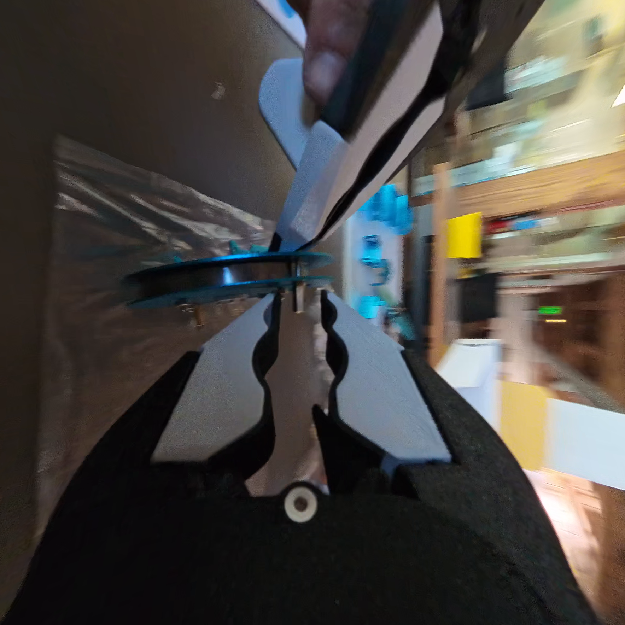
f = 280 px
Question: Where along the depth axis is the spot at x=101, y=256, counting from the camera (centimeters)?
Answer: 16.5 centimeters.

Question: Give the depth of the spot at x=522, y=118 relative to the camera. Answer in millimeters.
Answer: 3526 millimeters.

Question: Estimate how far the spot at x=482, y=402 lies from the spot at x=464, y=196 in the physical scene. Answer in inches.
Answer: 83.2 inches.

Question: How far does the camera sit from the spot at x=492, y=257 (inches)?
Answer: 188.8 inches.

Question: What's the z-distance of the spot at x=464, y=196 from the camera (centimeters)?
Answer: 238.0 centimeters.

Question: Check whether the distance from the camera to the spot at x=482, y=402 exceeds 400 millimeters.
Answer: Yep.

